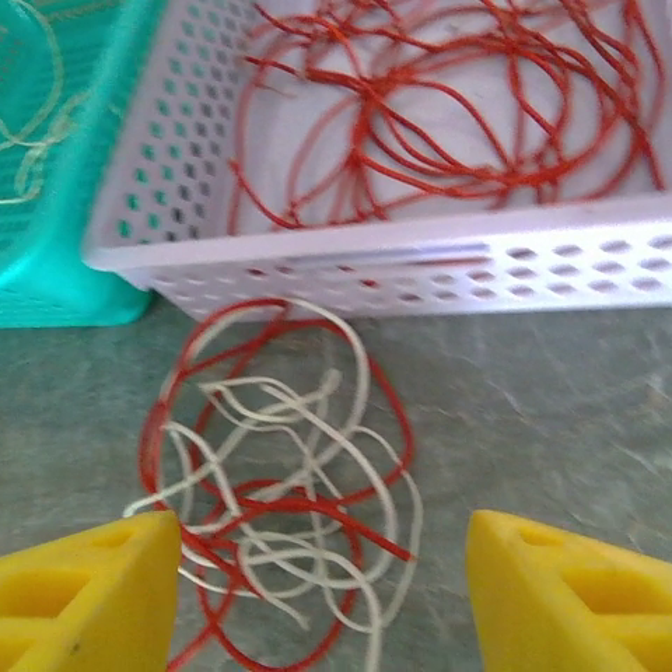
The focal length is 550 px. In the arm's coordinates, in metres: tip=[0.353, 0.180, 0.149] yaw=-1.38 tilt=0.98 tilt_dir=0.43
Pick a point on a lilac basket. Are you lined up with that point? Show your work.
Lilac basket: at (598, 261)
Spot straight below the gripper: (440, 582)
Error right in the image ≈ 0.071 m
Error up in the image ≈ 0.098 m
Image right, in the arm's axes = (cos(yaw), sin(yaw)) = (cos(-1.38), sin(-1.38)) = (0.190, -0.982)
Image up, in the arm's axes = (-sin(yaw), cos(yaw)) = (0.982, 0.190)
Move = error right · image right + error up · image up = 0.071 · (0.190, -0.982) + 0.098 · (0.982, 0.190) = (0.110, -0.051) m
Goal = tip + move = (0.353, 0.180) + (0.110, -0.051) = (0.463, 0.129) m
Length of the move = √(0.110² + (-0.051)²) = 0.121 m
Lined up (within 0.02 m)? 0.121 ≥ 0.02, so no
